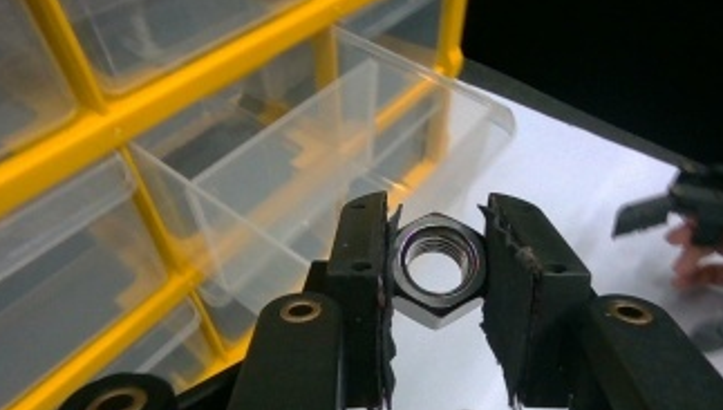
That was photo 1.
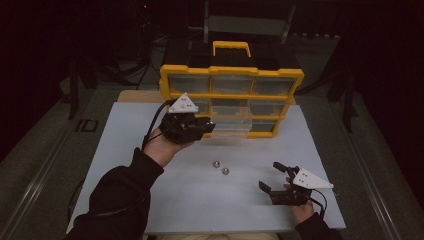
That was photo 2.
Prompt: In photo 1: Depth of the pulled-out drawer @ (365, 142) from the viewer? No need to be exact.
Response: 11 inches

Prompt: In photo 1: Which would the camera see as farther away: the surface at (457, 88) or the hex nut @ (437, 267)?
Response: the hex nut @ (437, 267)

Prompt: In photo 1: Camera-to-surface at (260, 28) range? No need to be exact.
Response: 9 inches

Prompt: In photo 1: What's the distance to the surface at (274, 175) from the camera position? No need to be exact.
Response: 9 inches

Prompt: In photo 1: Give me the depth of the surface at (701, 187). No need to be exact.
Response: 12 inches

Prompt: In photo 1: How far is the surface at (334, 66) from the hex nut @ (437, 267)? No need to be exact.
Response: 8 inches

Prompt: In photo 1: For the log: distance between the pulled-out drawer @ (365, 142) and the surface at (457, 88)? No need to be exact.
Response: 3 inches

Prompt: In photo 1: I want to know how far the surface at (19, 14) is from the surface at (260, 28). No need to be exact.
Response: 4 inches

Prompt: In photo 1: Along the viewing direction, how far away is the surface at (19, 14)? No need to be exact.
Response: 6 inches

